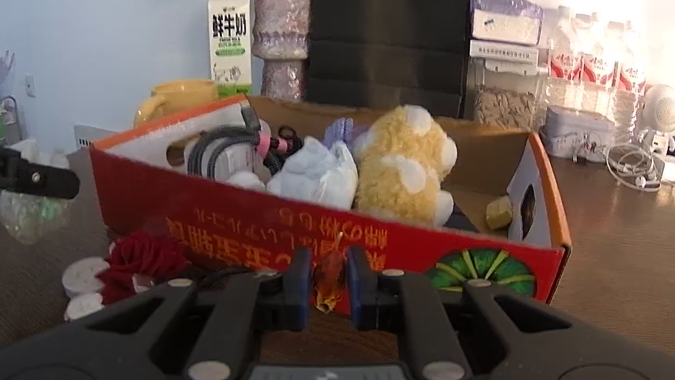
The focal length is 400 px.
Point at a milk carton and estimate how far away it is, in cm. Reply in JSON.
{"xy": [231, 39], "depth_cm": 65.2}
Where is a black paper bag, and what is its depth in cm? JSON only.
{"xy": [392, 15], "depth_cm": 59.1}
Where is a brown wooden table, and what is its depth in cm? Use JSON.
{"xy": [649, 257], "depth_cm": 26.0}
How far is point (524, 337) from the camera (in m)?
0.062
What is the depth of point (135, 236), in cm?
23.2
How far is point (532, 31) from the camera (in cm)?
49.0
